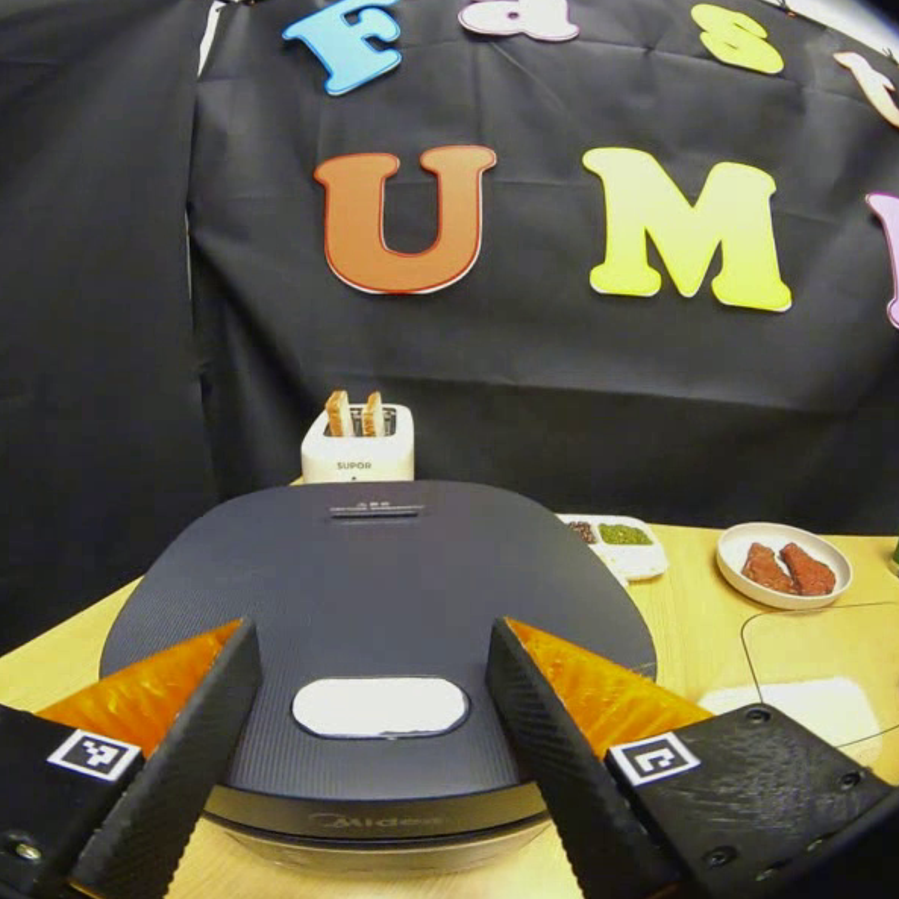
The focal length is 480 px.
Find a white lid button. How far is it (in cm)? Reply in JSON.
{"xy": [381, 707], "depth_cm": 12.4}
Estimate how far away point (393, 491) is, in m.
0.274
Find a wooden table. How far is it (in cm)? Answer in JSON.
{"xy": [35, 660], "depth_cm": 29.1}
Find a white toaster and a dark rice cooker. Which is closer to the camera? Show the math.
White toaster: pixel (358, 446), depth ≈ 47.1 cm
Dark rice cooker: pixel (376, 575), depth ≈ 19.6 cm
Compare the depths: 19.6 < 47.1
Closer: dark rice cooker
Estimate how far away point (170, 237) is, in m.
0.723
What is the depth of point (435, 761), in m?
0.102
